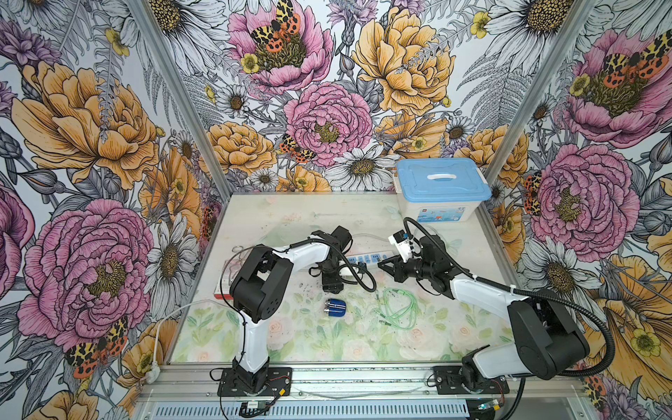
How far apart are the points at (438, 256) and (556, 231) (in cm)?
44.7
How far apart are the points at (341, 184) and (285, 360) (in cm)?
76.0
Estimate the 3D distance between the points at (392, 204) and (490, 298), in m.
0.692
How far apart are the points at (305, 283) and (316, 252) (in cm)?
31.6
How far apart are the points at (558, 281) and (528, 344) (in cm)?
52.6
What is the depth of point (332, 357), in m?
0.802
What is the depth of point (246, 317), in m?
0.548
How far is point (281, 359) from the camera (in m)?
0.797
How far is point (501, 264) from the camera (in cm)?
102.8
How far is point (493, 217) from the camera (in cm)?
119.2
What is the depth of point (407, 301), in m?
0.913
